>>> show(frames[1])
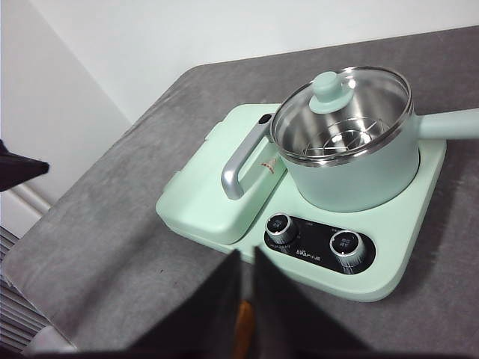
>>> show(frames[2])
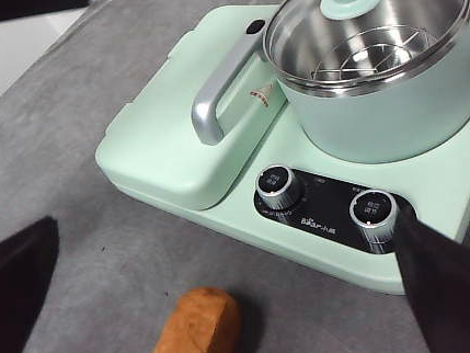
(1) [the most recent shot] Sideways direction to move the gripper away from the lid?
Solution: Left.
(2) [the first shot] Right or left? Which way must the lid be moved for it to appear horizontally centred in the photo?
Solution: Left.
